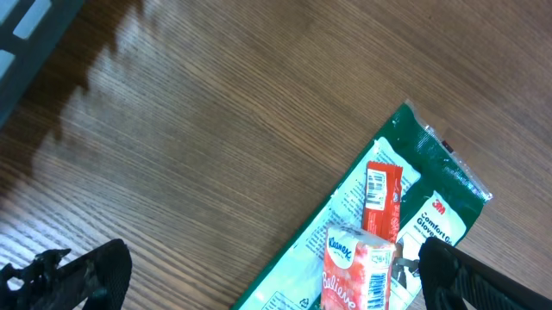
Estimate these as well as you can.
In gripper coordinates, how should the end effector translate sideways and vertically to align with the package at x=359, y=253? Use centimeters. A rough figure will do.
6 cm to the right / 7 cm down.
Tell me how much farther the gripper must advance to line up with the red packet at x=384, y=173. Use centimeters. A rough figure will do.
About 13 cm.
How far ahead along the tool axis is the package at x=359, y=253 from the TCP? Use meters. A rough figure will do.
About 0.07 m.
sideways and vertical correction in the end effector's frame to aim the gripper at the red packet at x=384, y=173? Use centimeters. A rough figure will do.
9 cm to the right / 4 cm down.
